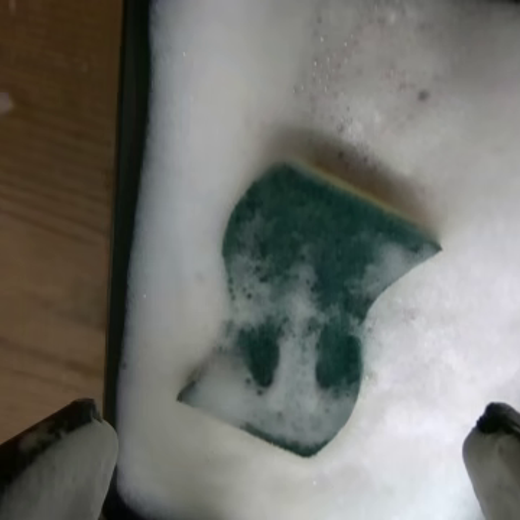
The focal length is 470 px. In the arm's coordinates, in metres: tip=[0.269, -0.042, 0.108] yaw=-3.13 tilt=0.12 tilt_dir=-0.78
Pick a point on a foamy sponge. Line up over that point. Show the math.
Foamy sponge: at (319, 246)
Where the gripper would land: (309, 253)
Error right in the image ≈ 0.004 m
Error up in the image ≈ 0.003 m
Image right, in the arm's axes = (cos(yaw), sin(yaw)) = (cos(-3.13), sin(-3.13)) = (-1.000, -0.012)
Image up, in the arm's axes = (-sin(yaw), cos(yaw)) = (0.012, -1.000)
Move = error right × image right + error up × image up = 0.004 × (-1.000, -0.012) + 0.003 × (0.012, -1.000) = (-0.004, -0.003) m
Target = tip + move = (0.269, -0.042) + (-0.004, -0.003) = (0.265, -0.045) m
Length of the move = √((-0.004)² + (-0.003)²) = 0.005 m
Lined up to begin with (within 0.02 m)? 0.005 < 0.02, so yes
